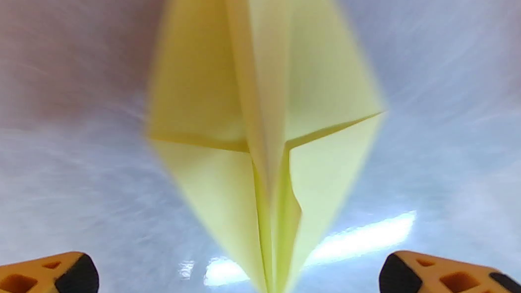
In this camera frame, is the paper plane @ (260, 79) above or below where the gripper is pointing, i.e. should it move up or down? Up.
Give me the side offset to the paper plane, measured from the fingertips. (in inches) 0.9 inches right.
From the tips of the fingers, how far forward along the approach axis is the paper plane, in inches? About 3.5 inches.
